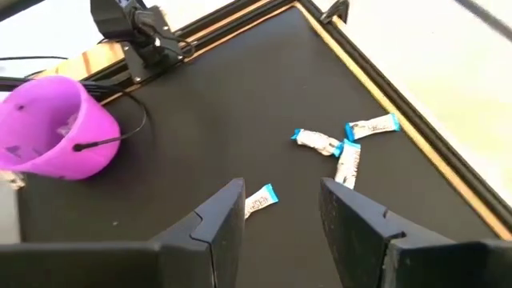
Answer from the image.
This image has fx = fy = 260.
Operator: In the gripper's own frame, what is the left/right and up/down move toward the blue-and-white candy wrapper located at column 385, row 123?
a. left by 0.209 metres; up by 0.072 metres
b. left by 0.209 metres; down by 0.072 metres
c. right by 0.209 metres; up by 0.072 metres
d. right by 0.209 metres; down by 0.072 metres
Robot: d
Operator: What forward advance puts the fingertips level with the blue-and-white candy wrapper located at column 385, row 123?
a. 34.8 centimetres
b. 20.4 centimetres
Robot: a
